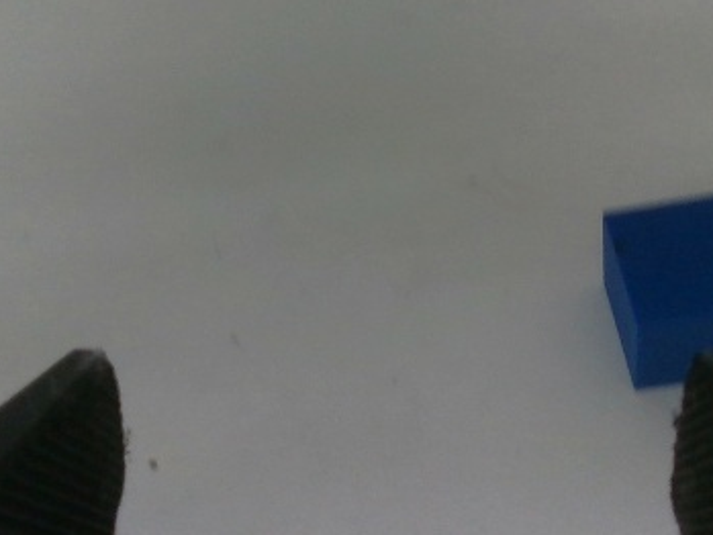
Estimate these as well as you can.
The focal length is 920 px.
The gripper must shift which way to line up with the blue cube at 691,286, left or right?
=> With respect to the fingers, the blue cube at 691,286 is located on the right.
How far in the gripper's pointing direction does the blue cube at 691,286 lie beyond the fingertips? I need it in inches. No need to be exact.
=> To be level with the blue cube at 691,286, the gripper must still advance 7 inches.
